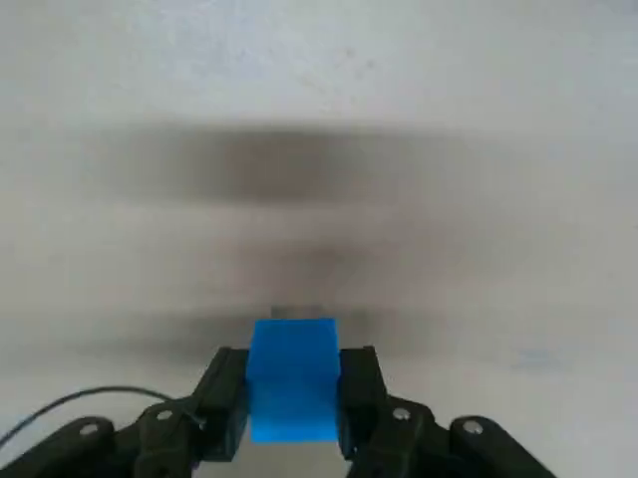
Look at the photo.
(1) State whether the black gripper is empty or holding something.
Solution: The gripper is holding something between its fingers.
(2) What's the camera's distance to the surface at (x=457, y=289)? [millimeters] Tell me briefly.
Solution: 193 mm from the camera.
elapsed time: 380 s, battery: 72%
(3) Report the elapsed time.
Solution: 380 s
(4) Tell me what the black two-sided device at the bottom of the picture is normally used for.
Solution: It is normally used for gripping and picking up objects.
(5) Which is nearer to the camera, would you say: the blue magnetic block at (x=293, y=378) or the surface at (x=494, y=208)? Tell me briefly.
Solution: Should be the blue magnetic block at (x=293, y=378).
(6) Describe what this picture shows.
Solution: A black robotic gripper holds a blue block above a plain, pale surface with blurry shadows on it.
